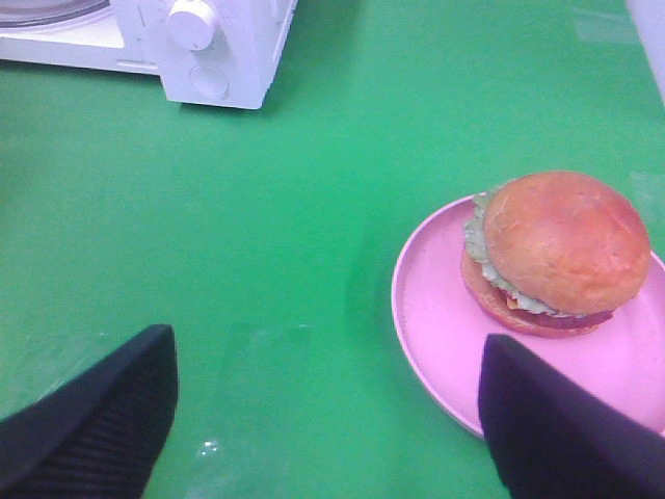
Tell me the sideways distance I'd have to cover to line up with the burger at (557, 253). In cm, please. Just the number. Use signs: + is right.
14
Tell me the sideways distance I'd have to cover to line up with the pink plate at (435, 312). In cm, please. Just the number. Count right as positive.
8
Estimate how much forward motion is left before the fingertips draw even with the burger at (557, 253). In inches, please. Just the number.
7
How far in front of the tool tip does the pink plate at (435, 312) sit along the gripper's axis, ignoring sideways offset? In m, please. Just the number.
0.23
